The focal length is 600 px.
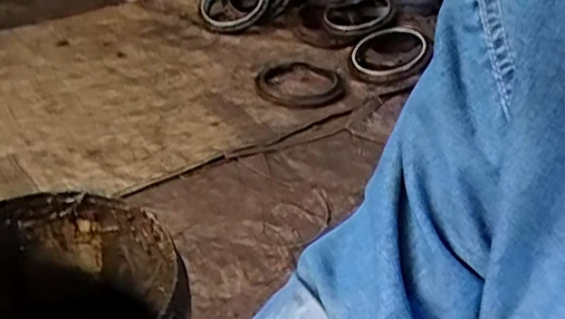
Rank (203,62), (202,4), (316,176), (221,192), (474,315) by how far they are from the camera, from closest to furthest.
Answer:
(474,315)
(221,192)
(316,176)
(203,62)
(202,4)

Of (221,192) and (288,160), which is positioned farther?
(288,160)

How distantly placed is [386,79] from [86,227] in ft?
3.392

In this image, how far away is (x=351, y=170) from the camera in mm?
1252

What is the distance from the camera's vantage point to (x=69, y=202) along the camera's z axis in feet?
2.261

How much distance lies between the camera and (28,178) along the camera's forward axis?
40.36 inches

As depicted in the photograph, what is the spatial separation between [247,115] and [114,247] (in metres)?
0.657

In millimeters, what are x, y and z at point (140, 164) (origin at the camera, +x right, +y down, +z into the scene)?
(-263, 9, 1115)

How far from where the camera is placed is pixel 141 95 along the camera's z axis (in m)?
1.247

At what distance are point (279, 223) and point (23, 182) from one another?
0.449 meters

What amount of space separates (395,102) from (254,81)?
35.4cm

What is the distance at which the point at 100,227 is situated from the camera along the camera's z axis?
0.695 meters

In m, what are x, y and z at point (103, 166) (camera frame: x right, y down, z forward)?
(-0.324, 0.012, 1.088)

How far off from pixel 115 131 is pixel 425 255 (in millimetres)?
979

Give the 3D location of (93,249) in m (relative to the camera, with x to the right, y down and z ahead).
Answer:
(-0.222, 0.106, 0.706)

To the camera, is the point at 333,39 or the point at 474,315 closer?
the point at 474,315

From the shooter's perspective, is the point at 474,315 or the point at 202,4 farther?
the point at 202,4

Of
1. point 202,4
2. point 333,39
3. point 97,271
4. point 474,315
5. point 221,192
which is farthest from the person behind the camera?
point 333,39

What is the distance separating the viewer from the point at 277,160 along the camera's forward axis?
4.021 feet

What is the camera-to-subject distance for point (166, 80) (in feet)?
4.332

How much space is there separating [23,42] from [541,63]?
46.27 inches

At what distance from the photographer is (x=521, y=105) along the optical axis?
0.227m

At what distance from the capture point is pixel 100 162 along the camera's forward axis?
1093mm
